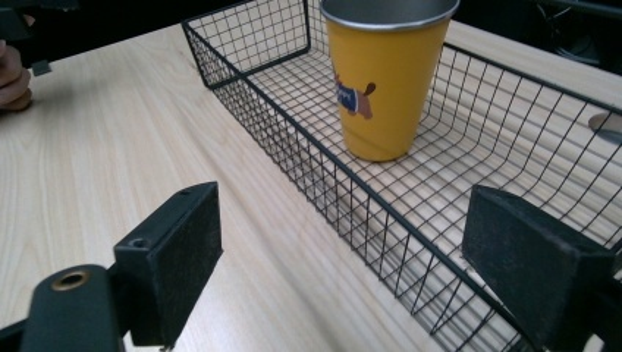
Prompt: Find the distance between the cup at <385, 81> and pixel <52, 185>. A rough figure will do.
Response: Roughly 30 centimetres

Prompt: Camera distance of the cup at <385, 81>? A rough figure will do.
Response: Roughly 20 centimetres

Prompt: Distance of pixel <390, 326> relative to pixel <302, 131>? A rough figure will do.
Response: Roughly 12 centimetres

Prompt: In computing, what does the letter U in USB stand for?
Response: Universal

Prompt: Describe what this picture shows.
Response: A yellow cup stands in a black wire basket on a light wooden table, with the dark jaws of a gripper in the foreground.

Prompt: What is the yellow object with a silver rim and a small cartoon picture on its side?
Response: It is a cup.

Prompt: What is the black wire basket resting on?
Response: The basket is resting on a light wood-grain tabletop.

